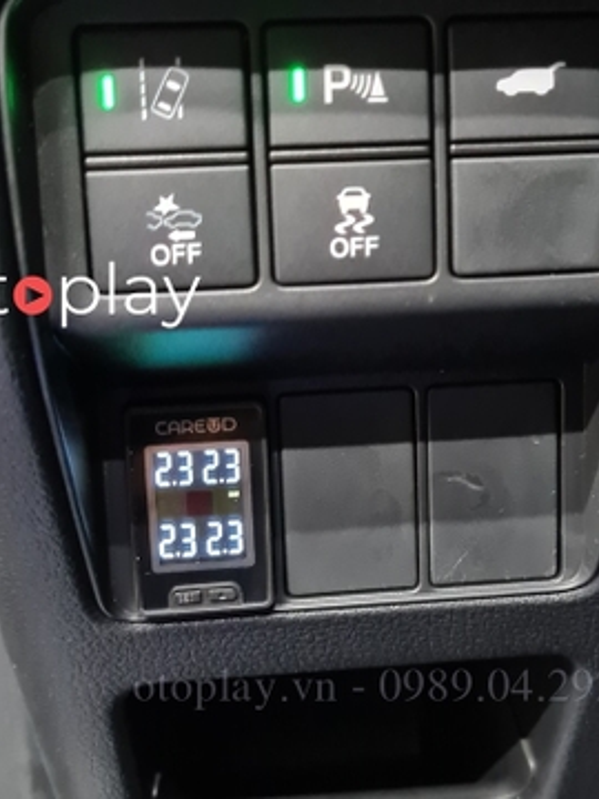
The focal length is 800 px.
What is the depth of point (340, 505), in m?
0.146
